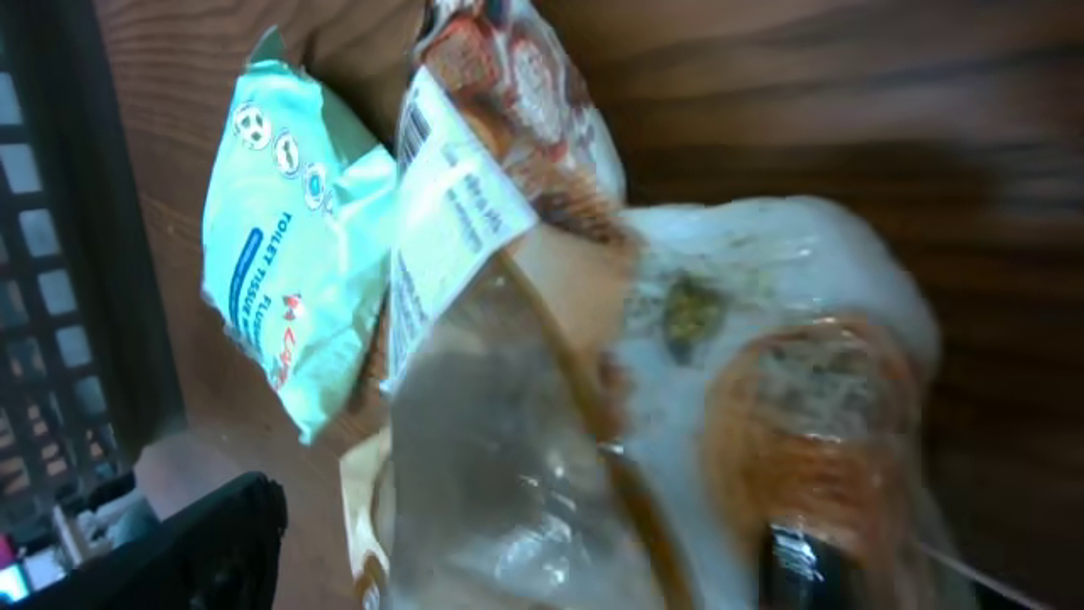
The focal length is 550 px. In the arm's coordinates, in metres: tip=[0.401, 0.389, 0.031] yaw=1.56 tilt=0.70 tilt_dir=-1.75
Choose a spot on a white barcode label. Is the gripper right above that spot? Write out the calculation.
White barcode label: pixel (451, 194)
Where the gripper would land: (651, 415)
Offset right in the image ≈ -0.024 m
Offset up in the image ≈ 0.051 m
Image right, in the arm's axes = (cos(yaw), sin(yaw)) = (cos(1.56), sin(1.56)) = (0.011, 1.000)
Image up, in the arm's axes = (-sin(yaw), cos(yaw)) = (-1.000, 0.011)
Move = offset right × image right + offset up × image up = -0.024 × (0.011, 1.000) + 0.051 × (-1.000, 0.011) = (-0.051, -0.023) m
New position = tip + move = (0.401, 0.389) + (-0.051, -0.023) = (0.350, 0.366) m
Distance to move = √((-0.051)² + (-0.023)²) = 0.056 m
Lined up (within 0.02 m)? 0.056 ≥ 0.02, so no
